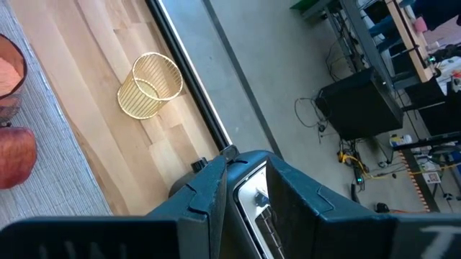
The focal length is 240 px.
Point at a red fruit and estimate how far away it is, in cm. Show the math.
Location: (18, 147)
Edge pixels: (18, 128), (18, 183)
Span in pixels = 183 - 128 = 55 px
Physical span ≈ 6.7 cm
Distance = focal length * physical span / span in pixels = 240 * 6.7 / 55 = 29.2 cm
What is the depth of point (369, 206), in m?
2.431
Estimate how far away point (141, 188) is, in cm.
39.5
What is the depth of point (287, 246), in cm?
8.3
